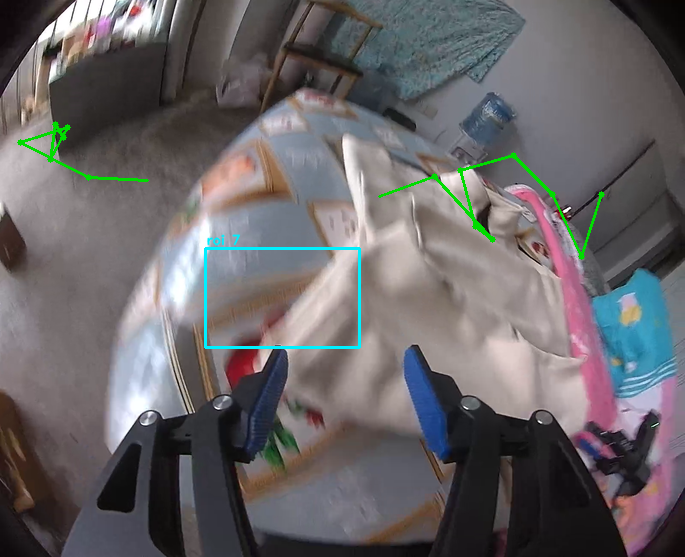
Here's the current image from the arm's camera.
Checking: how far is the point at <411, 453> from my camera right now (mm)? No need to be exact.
166 mm
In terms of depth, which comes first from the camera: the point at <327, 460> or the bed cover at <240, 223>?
the point at <327, 460>
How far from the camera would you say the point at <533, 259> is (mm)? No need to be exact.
456 mm
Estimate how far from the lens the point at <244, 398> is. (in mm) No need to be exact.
78 mm
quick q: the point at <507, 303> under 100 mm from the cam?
nope
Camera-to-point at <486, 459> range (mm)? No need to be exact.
51 mm
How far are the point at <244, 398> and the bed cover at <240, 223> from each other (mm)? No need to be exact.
158 mm
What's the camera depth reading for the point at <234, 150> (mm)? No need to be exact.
274 mm
